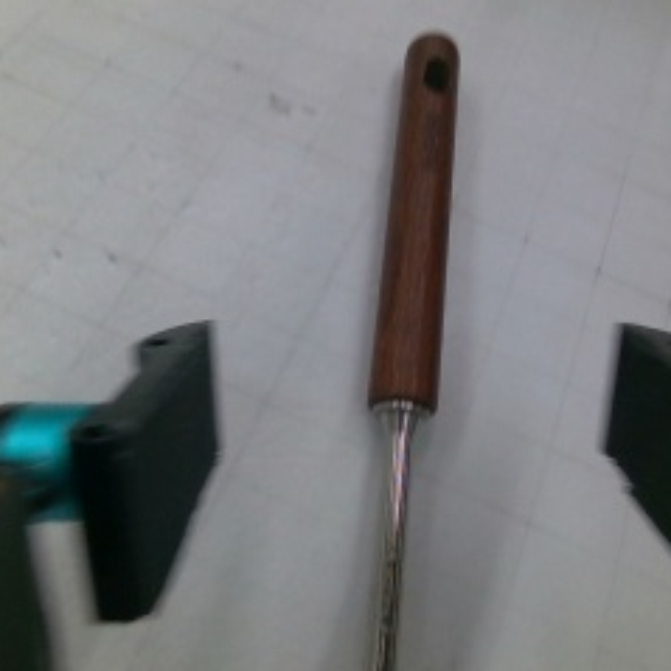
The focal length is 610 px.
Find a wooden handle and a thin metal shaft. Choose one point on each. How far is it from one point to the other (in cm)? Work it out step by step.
Wooden handle: at (405, 371), depth: about 14.5 cm
Thin metal shaft: at (400, 414), depth: about 14.7 cm
Difference across the image: about 1.0 cm
Depth difference = 14.7 - 14.5 = 0.2 cm
Total distance = sqrt(difference across the image^2 + depth difference^2) = sqrt(1.0^2 + 0.2^2) = 1.0 cm
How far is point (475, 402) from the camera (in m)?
0.161
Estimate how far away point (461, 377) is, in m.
0.164
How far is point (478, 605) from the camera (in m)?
0.141
